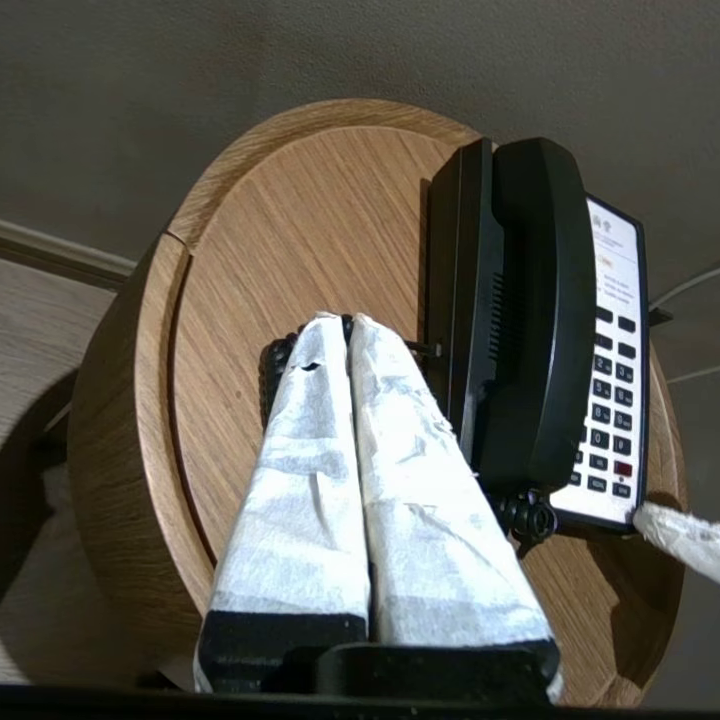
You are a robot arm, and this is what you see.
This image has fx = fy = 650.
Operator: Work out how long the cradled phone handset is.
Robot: 223 mm
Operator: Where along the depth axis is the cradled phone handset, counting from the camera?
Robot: 354 mm
